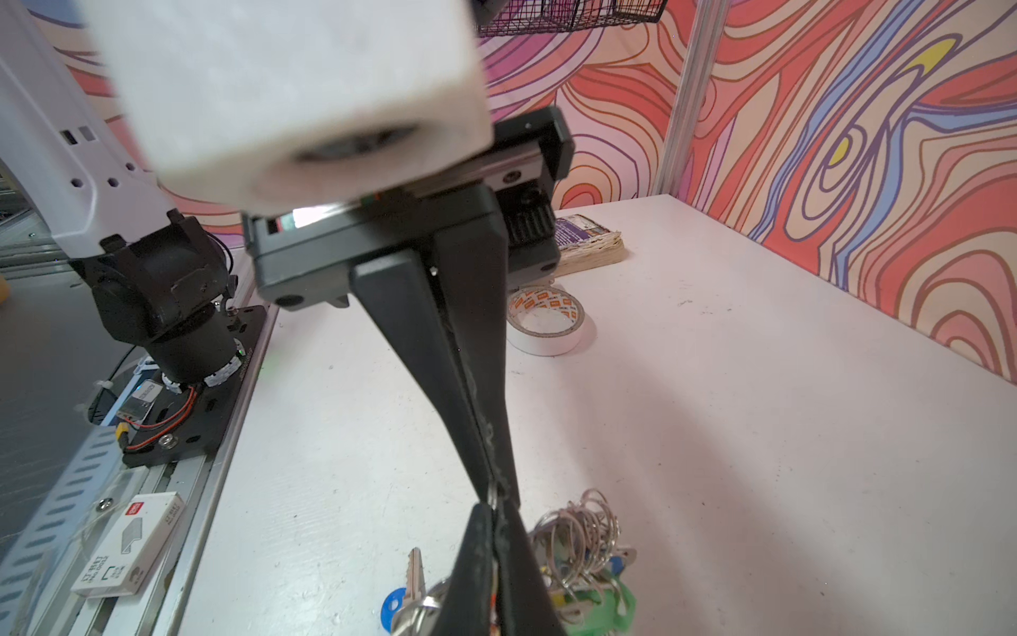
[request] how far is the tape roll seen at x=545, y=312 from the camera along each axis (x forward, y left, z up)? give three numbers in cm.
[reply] (41.9, -6.8, 0.4)
